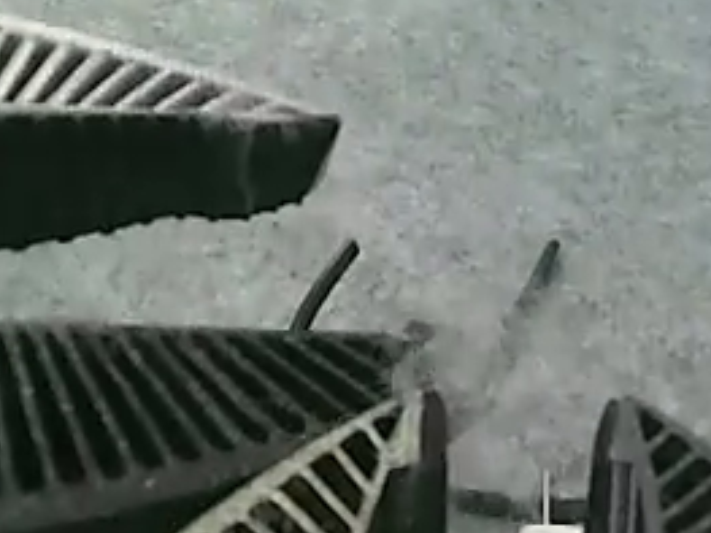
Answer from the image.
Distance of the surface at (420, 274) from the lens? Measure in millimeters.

343 millimeters.

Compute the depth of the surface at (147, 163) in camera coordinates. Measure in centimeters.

15.6 centimeters.

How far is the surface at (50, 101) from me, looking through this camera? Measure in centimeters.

14.9 centimeters.

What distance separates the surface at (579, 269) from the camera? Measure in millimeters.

349 millimeters.

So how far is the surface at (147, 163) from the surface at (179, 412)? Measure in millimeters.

48 millimeters.

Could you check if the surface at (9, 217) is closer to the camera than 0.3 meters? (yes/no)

Yes.

